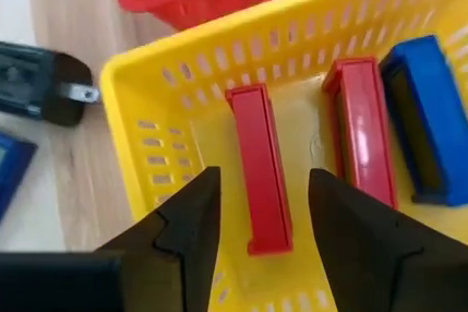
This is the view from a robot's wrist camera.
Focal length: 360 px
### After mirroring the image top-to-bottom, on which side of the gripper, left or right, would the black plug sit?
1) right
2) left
2) left

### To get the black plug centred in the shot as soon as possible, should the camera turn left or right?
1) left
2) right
1) left

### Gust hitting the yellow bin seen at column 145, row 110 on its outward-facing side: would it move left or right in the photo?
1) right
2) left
1) right

